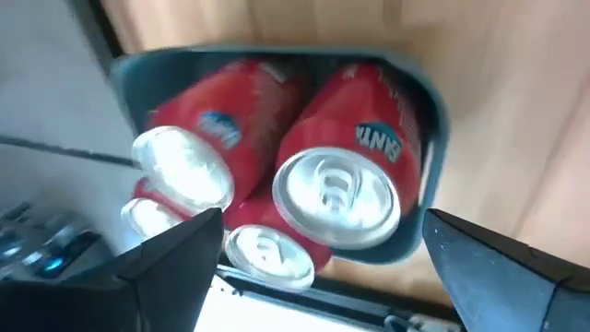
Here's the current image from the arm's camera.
Operator: Of the point at x=112, y=271 and the point at x=155, y=29, which sits deeper in the scene?
Robot: The point at x=155, y=29
Operator: Please tell me the depth of the soda cans located at x=336, y=199 as seen from the camera.
Robot: 0.129 m
Operator: Does the point at x=324, y=123 or the point at x=182, y=235 sit farther from the camera?
Robot: The point at x=324, y=123
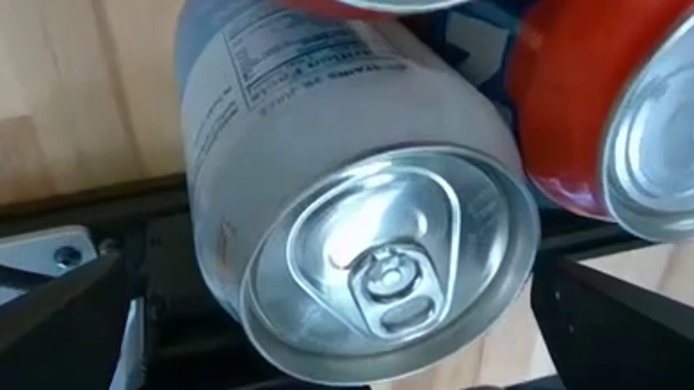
Operator: Of the point at x=139, y=241 and the silver-grey can located at x=358, y=237, which sits deeper in the scene?
Robot: The point at x=139, y=241
Operator: Please tell me the depth of the point at x=419, y=211 as seen from the camera.
Robot: 0.096 m
Operator: Does the point at x=116, y=221 or the point at x=600, y=132 sit farther from the camera?
Robot: The point at x=116, y=221
